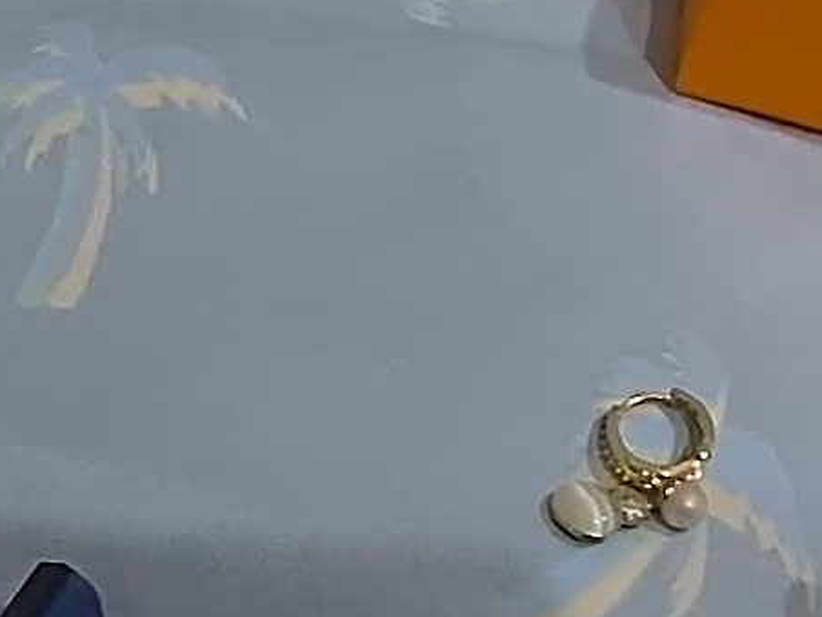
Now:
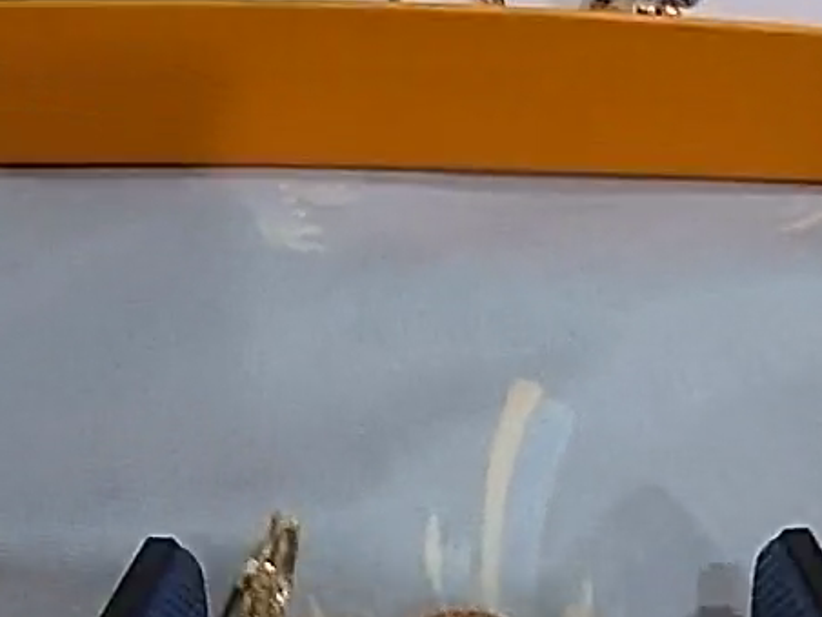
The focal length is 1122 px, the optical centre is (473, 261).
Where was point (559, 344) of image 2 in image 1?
out of view
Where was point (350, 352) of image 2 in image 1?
out of view
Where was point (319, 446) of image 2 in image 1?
out of view
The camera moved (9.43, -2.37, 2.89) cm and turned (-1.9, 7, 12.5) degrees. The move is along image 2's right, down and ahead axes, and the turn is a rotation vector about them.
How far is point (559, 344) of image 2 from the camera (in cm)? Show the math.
Match in image 1: out of view, so can't triangulate
Depth ~ 15.3 cm
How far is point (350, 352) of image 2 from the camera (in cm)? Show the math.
Match in image 1: out of view, so can't triangulate
Depth ~ 14.9 cm
